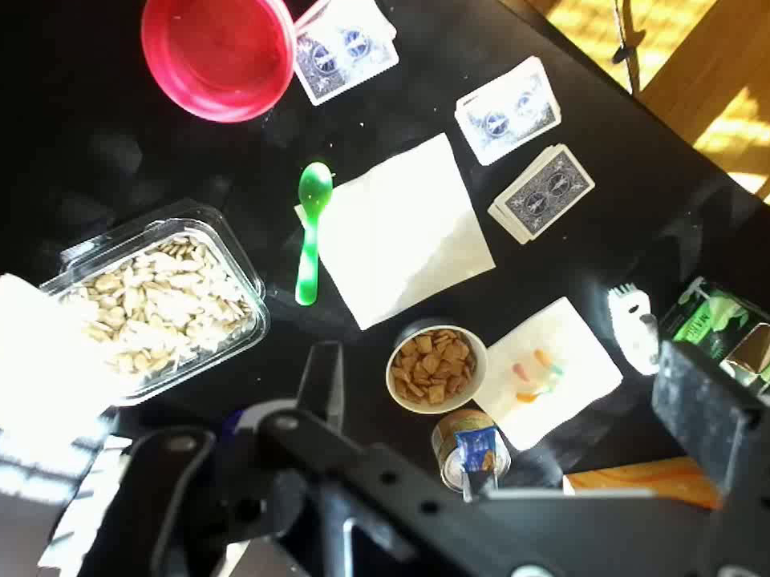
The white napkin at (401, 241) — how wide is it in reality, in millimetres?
about 167 millimetres
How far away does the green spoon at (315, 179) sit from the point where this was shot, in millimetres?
about 569 millimetres
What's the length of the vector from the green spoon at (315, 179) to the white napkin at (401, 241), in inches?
about 5 inches
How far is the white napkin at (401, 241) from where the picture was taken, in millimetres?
about 623 millimetres
